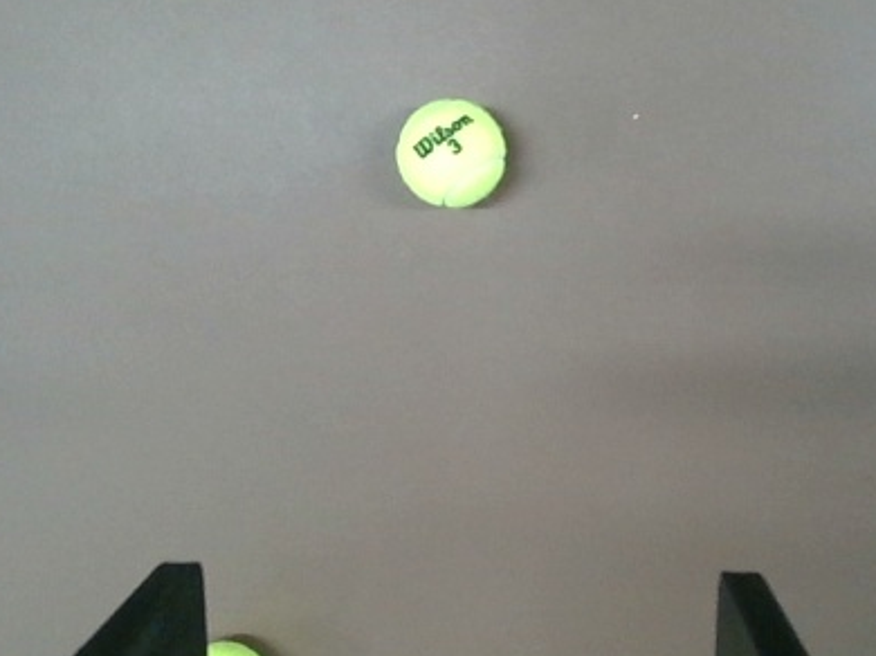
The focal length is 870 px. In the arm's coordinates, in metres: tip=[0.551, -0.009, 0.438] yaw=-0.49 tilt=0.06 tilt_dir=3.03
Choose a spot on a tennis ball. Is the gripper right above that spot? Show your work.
Tennis ball: pixel (452, 140)
Spot straight below the gripper: (538, 309)
Offset right in the picture ≈ -0.049 m
Offset up in the picture ≈ 0.112 m
Picture right, in the arm's axes = (cos(yaw), sin(yaw)) = (cos(-0.49), sin(-0.49)) = (0.882, -0.471)
Picture up, in the arm's axes = (-sin(yaw), cos(yaw)) = (0.471, 0.882)
Move = offset right × picture right + offset up × picture up = -0.049 × (0.882, -0.471) + 0.112 × (0.471, 0.882) = (0.010, 0.122) m
Goal = tip + move = (0.551, -0.009) + (0.010, 0.122) = (0.561, 0.113) m
Length of the move = √(0.010² + 0.122²) = 0.122 m
Lined up (within 0.02 m)? 0.122 ≥ 0.02, so no
